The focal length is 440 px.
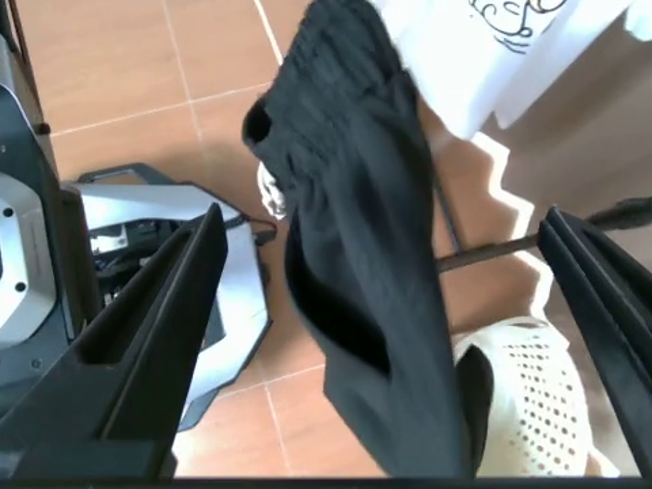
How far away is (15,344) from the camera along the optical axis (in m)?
0.38

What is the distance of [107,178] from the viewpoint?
1.07 meters

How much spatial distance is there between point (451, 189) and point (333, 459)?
85.9 cm

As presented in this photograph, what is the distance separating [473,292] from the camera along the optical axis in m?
1.30

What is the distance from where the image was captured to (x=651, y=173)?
792mm

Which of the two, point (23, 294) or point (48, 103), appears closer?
point (23, 294)

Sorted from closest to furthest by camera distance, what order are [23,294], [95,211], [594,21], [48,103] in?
[23,294] → [594,21] → [95,211] → [48,103]

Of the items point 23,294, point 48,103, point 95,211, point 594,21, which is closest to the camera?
point 23,294

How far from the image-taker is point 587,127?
2.885 feet

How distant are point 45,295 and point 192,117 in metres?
0.98

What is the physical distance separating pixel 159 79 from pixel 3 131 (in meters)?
0.96

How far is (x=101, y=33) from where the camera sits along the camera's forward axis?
127.2cm

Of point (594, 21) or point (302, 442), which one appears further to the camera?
point (302, 442)

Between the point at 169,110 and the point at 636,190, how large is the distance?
1180mm

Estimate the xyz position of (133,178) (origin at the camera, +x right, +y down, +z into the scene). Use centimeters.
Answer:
(-45.5, -15.7, 106.2)

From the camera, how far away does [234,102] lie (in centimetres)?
128.5

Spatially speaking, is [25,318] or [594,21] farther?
[594,21]

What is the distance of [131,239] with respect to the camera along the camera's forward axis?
1022mm

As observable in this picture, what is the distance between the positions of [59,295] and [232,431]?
0.93 m

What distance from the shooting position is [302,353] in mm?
1247

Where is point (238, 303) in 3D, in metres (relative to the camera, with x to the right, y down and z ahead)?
(-0.193, 0.129, 0.980)

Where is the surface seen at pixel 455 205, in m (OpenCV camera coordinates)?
(0.393, -0.119, 1.317)

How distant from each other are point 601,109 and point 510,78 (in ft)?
0.73
